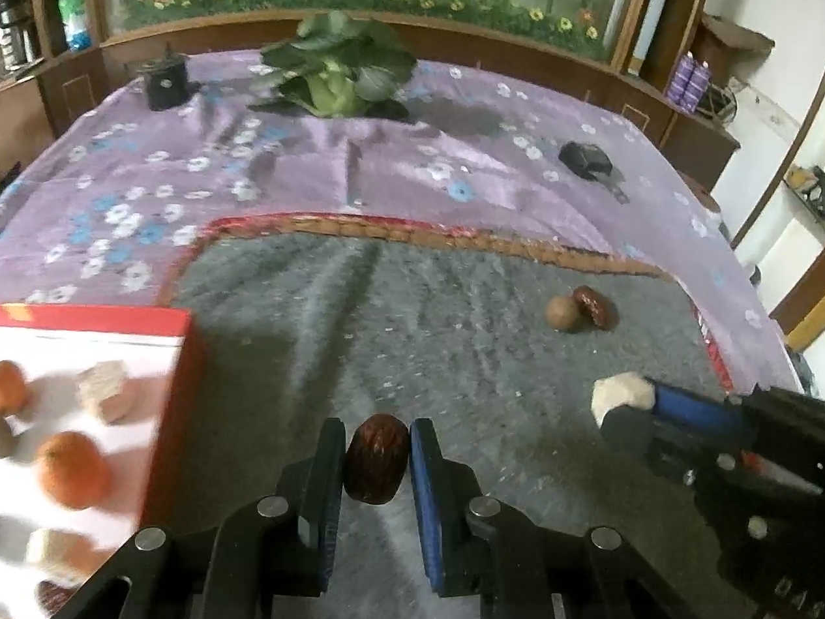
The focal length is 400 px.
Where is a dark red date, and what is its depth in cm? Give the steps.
Location: (377, 466)
Endpoints: (362, 502), (391, 414)
Span in pixels = √((391 − 362)² + (502 − 414)²) = 93 px
Real span ≈ 2.7 cm
Depth = focal length × real span ÷ span in pixels = 400 × 2.7 ÷ 93 = 11.6 cm
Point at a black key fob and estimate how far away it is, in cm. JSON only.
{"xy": [585, 159], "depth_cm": 35.5}
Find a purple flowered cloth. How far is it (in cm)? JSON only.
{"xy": [250, 172], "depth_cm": 30.2}
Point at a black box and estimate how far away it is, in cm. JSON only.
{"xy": [166, 81], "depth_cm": 36.8}
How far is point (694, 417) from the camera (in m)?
0.114
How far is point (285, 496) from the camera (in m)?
0.085
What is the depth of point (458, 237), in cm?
26.2
